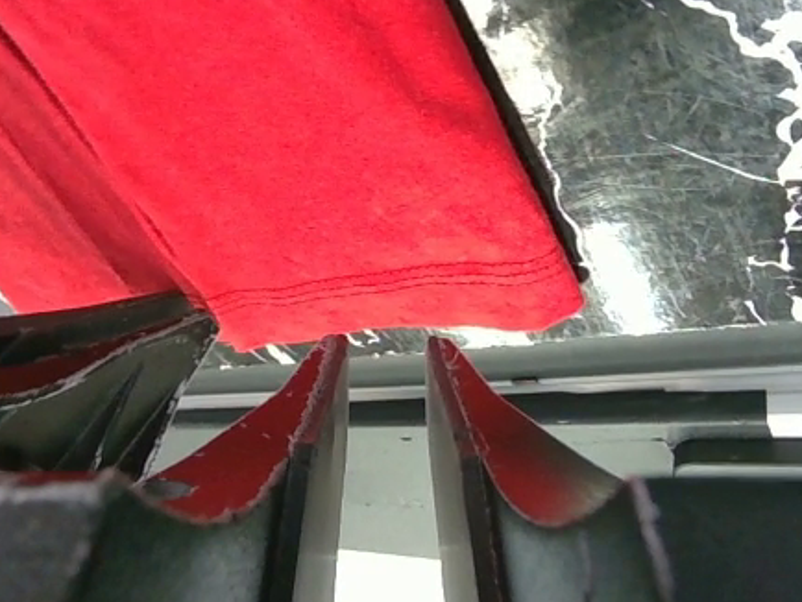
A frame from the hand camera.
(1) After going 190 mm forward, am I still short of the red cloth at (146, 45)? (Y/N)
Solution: N
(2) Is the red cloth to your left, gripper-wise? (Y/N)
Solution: Y
